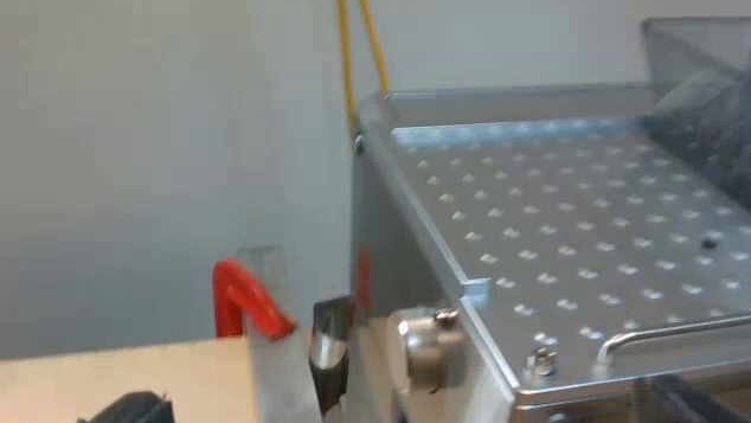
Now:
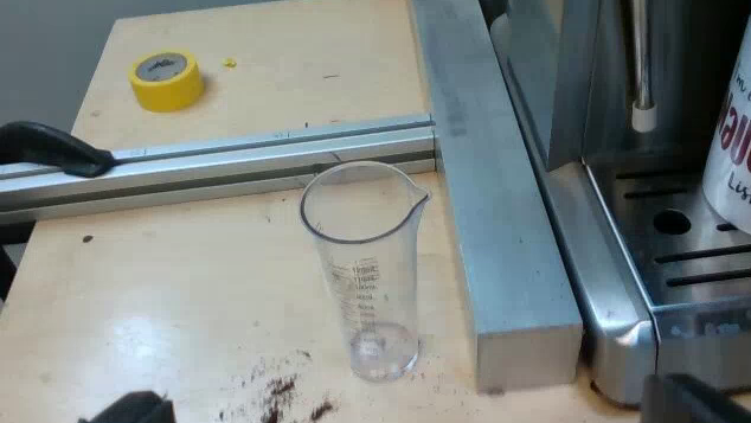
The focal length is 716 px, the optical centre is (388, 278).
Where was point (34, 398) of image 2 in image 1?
out of view
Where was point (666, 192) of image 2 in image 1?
out of view
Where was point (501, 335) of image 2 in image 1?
out of view
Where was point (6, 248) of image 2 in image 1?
out of view
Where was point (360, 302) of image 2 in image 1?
out of view
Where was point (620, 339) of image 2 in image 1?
out of view
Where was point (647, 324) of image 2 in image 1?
out of view
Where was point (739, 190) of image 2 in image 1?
out of view
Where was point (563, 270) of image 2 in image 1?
out of view
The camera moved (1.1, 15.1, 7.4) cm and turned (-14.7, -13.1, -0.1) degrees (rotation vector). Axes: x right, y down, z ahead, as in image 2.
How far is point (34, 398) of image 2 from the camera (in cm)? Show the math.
Match in image 1: out of view, so can't triangulate
Depth ≈ 41.2 cm
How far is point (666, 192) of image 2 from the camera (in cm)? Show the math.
Match in image 1: out of view, so can't triangulate
Depth ≈ 39.6 cm
